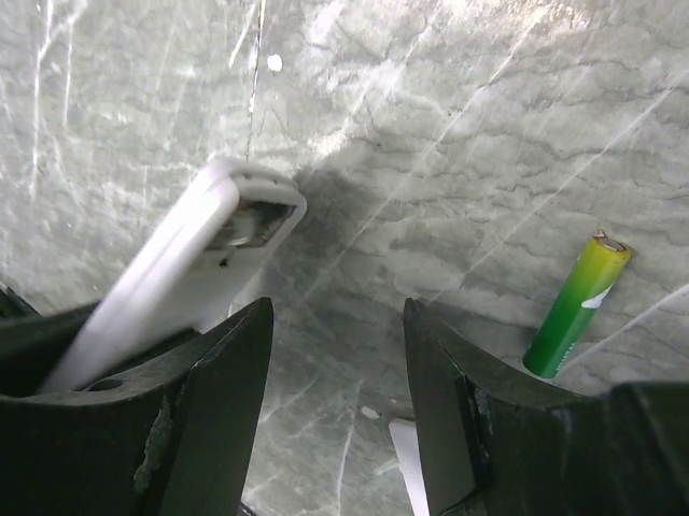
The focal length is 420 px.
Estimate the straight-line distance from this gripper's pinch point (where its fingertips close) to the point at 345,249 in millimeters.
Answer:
23

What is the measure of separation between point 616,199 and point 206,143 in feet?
0.507

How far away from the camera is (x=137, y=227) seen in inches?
9.18

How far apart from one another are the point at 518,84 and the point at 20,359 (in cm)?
15.6

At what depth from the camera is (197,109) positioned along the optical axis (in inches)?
7.05

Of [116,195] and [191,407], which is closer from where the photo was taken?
[191,407]

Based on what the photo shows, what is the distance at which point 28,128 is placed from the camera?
26.7 cm

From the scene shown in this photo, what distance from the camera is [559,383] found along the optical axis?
0.130 meters

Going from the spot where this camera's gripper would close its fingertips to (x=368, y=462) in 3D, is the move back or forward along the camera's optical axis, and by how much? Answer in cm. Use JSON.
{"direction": "forward", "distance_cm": 3.9}

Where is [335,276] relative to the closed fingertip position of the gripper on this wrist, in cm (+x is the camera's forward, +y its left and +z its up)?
(1.7, 0.1, 1.0)

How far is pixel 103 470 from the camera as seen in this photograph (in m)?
0.056

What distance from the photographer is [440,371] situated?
0.087m

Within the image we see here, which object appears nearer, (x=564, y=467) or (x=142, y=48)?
(x=564, y=467)

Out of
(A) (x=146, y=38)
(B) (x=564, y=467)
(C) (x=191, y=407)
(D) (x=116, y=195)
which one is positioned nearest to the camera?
(B) (x=564, y=467)

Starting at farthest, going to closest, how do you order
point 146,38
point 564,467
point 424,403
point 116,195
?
point 116,195 → point 146,38 → point 424,403 → point 564,467

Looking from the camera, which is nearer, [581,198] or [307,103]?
[581,198]

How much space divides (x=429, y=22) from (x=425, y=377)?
0.097 meters

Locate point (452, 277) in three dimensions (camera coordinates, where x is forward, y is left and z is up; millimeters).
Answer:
(139, -33, -7)

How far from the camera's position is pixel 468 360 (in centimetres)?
8.9

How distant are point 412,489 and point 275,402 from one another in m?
0.078

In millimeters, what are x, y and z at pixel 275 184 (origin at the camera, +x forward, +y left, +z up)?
(131, 24, 22)

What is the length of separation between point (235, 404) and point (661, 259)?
0.112 meters

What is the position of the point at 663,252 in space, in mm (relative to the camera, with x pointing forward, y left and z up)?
(105, -78, 1)

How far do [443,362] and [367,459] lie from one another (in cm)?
12.2

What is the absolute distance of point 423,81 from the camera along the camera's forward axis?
12.4 centimetres

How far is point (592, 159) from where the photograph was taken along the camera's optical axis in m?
0.107

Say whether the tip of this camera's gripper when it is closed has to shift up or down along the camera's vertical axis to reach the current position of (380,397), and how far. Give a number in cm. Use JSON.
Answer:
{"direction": "down", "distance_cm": 3.9}
